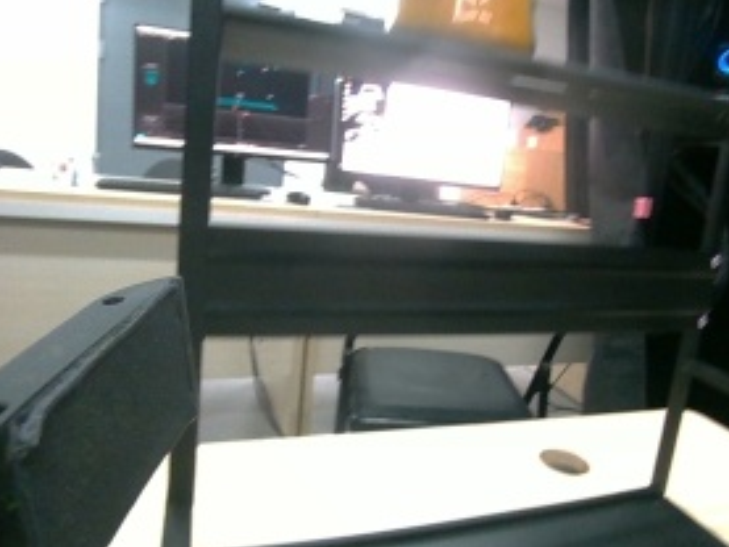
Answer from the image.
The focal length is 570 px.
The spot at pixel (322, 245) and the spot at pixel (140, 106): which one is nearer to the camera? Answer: spot at pixel (322, 245)
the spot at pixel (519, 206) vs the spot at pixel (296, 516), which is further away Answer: spot at pixel (519, 206)
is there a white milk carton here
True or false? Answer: false
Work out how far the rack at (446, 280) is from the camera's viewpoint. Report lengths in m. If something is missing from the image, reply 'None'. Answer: 0.346
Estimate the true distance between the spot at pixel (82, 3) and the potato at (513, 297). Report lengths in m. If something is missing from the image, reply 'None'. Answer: None
